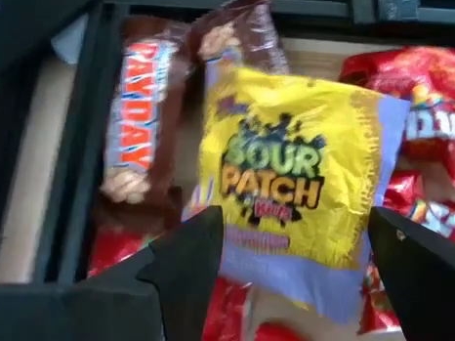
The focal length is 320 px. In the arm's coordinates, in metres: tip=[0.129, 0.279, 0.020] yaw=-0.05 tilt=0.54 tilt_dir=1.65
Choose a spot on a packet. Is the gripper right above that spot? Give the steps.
Packet: at (301, 144)
Going straight down, the gripper lands at: (300, 222)
Error right in the image ≈ 0.001 m
Error up in the image ≈ 0.026 m
Image right, in the arm's axes = (cos(yaw), sin(yaw)) = (cos(-0.05), sin(-0.05)) = (0.999, -0.050)
Image up, in the arm's axes = (-sin(yaw), cos(yaw)) = (0.050, 0.999)
Move = error right × image right + error up × image up = 0.001 × (0.999, -0.050) + 0.026 × (0.050, 0.999) = (0.002, 0.026) m
New position = tip + move = (0.129, 0.279) + (0.002, 0.026) = (0.131, 0.305) m
Distance to move = √(0.002² + 0.026²) = 0.026 m
Lined up (within 0.02 m)? 0.026 ≥ 0.02, so no
